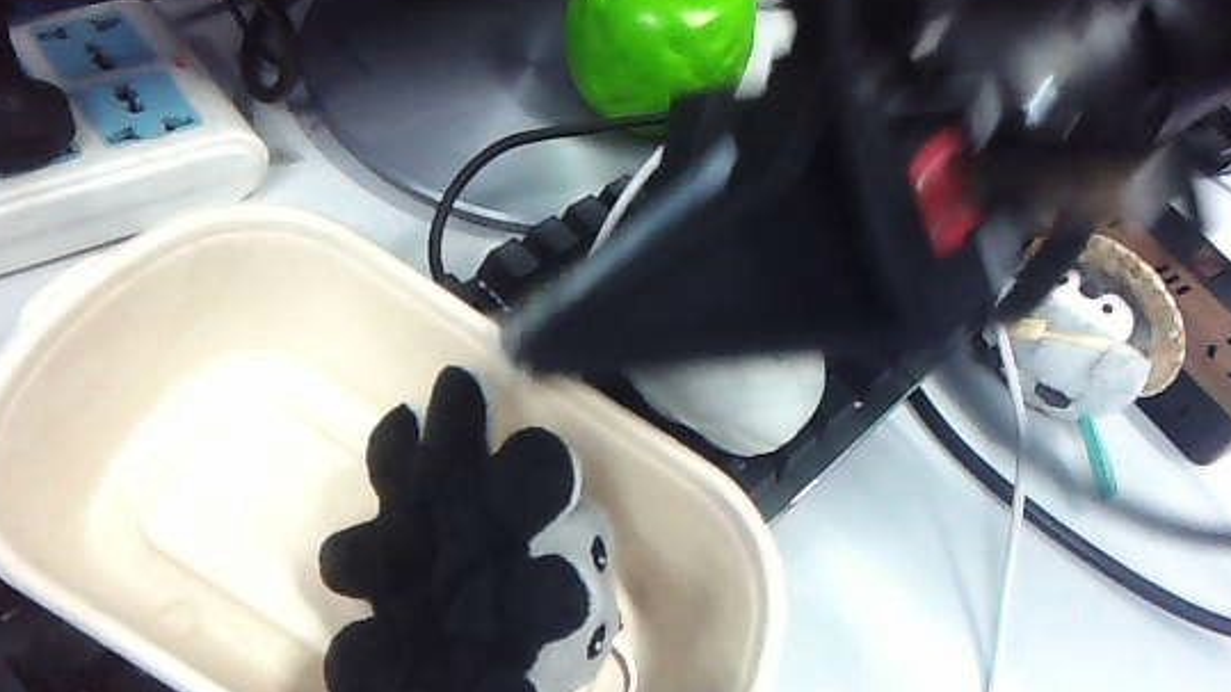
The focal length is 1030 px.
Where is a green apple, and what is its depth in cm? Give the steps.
Pixel: (661, 7)
Edge pixels: (565, 21), (754, 21)
Apparent size = 754 - 565 = 189 px
Actual size ~ 7.6 cm
Distance = focal length * actual size / apparent size = 1030 * 7.6 / 189 = 41.4 cm
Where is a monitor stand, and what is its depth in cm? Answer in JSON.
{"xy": [416, 81], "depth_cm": 44.8}
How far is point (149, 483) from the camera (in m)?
0.264
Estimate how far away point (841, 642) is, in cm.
34.6
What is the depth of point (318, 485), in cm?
27.9
